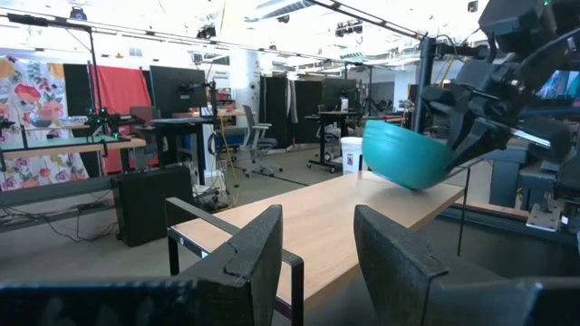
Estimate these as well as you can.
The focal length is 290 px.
<question>Looking at this photo, what's the depth of the spot at pixel (167, 107)?
(A) 2.93 m
(B) 1.62 m</question>
<answer>(A)</answer>
<question>Find the distance between the spot at pixel (290, 48) and the camera.
(A) 5.12 m
(B) 2.42 m</question>
<answer>(A)</answer>
<question>Not the pixel distance, the real one: how far is the spot at pixel (291, 117) from the spot at pixel (56, 216)?
(A) 1.77 m
(B) 3.74 m</question>
<answer>(B)</answer>
<question>Which is the far one, the spot at pixel (56, 216) or the spot at pixel (406, 306)?
(A) the spot at pixel (56, 216)
(B) the spot at pixel (406, 306)</question>
<answer>(A)</answer>
<question>depth check: the spot at pixel (214, 31) beyond the spot at pixel (33, 44)?
(A) No
(B) Yes</question>
<answer>(B)</answer>
<question>camera to the spot at pixel (291, 117) distance pls
(A) 5.31 m
(B) 1.58 m
(C) 0.86 m
(D) 2.90 m</question>
<answer>(A)</answer>
